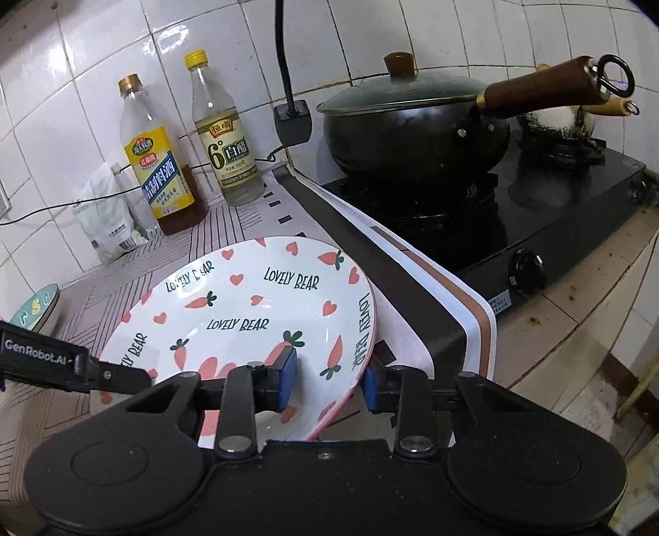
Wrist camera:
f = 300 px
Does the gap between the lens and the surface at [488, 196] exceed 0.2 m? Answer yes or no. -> yes
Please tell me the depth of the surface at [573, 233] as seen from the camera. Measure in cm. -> approximately 29.4 cm
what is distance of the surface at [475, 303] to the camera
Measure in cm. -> approximately 17.5 cm
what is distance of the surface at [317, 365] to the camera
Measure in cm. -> approximately 15.4 cm
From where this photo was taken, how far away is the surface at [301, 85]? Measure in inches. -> approximately 17.0 in
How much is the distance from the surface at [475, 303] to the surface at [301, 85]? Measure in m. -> approximately 0.448 m
